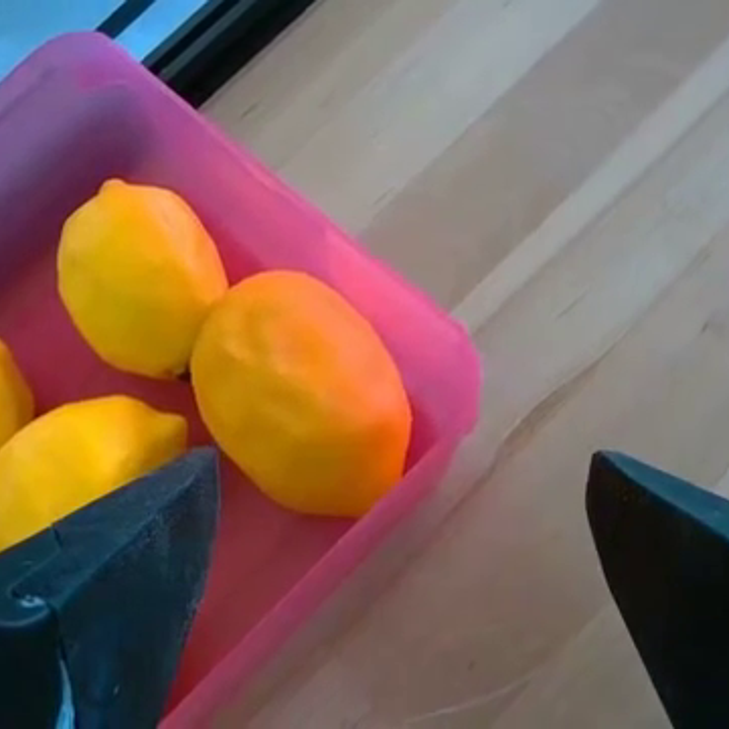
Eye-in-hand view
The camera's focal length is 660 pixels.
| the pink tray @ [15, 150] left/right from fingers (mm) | 123 to the left |
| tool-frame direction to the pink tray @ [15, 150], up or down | up |
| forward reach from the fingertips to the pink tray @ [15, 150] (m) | 0.138 |
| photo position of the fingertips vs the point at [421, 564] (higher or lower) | higher |
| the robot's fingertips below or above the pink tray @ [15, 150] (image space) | below |
